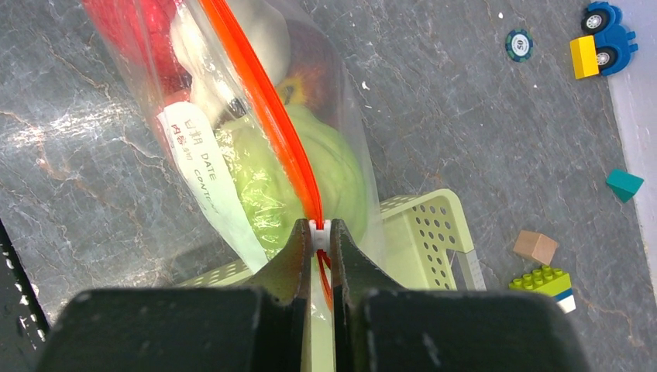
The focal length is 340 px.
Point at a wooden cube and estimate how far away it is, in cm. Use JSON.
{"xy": [534, 247], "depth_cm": 39.3}
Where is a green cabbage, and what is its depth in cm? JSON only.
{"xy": [270, 201], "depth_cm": 14.9}
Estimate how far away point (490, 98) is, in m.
0.403
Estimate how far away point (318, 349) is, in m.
0.344
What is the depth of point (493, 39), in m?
0.402
